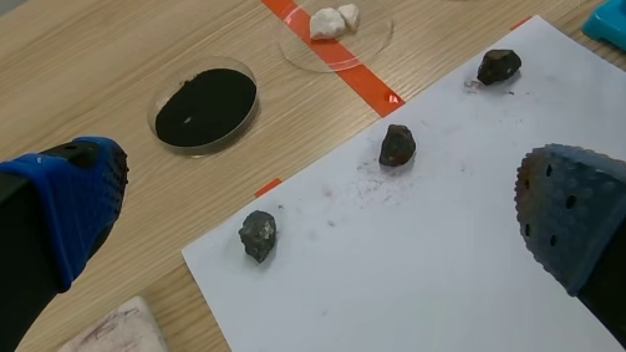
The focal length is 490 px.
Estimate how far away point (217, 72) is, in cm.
39.9
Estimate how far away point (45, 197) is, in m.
0.09
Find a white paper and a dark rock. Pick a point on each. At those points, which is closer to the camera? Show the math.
White paper: pixel (401, 322), depth ≈ 26.1 cm
Dark rock: pixel (256, 233), depth ≈ 29.2 cm
Depths: 26.1 < 29.2
Closer to the camera: white paper
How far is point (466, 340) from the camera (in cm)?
24.9
